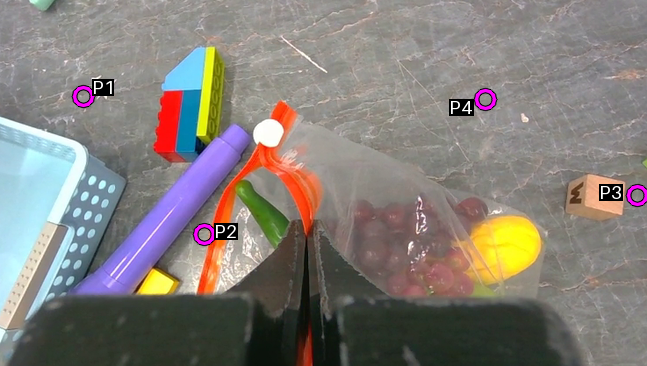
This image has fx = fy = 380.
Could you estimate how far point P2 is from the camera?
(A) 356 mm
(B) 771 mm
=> A
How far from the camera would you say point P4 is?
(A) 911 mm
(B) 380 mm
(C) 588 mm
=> B
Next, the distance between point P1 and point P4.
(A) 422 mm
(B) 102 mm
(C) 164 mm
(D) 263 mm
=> A
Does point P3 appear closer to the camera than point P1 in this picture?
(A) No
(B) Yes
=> B
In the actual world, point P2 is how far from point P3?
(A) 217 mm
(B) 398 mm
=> B
